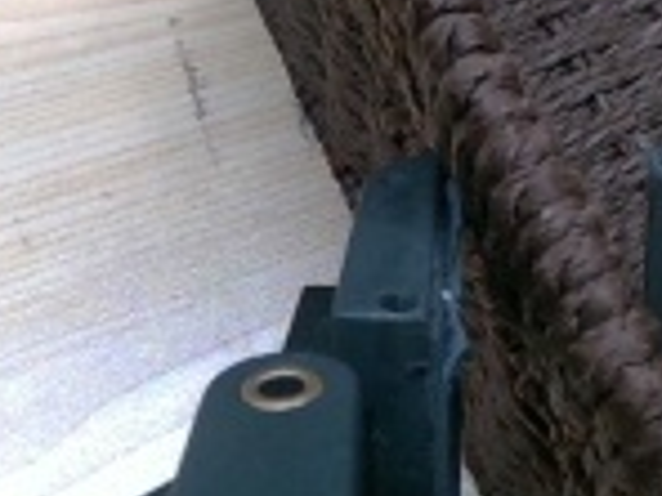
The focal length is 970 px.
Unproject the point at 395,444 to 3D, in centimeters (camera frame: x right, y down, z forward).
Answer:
(0.5, 1.6, 7.9)

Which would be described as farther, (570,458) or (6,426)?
(6,426)

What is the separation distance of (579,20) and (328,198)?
0.069m

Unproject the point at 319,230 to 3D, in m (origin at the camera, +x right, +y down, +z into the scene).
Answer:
(-0.002, -0.004, 0.210)

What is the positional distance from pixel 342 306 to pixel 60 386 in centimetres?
13.6

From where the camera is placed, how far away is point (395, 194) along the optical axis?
95 millimetres

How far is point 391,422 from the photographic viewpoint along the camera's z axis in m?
0.078

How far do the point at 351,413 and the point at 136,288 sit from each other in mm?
144

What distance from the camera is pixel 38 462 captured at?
196 millimetres

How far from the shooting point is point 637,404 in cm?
7.7

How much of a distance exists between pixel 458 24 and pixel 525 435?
1.98 inches

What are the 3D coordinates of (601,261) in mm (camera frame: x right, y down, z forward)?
(24, 1, 83)

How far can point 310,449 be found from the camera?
2.63 inches

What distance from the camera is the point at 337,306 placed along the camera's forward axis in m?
0.078

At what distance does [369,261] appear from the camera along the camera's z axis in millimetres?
84

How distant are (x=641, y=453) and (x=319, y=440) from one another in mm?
27

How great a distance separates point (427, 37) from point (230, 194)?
123 millimetres

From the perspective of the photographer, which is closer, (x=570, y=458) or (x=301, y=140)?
(x=570, y=458)

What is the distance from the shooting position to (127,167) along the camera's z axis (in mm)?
219

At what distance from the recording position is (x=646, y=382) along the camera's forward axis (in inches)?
3.06
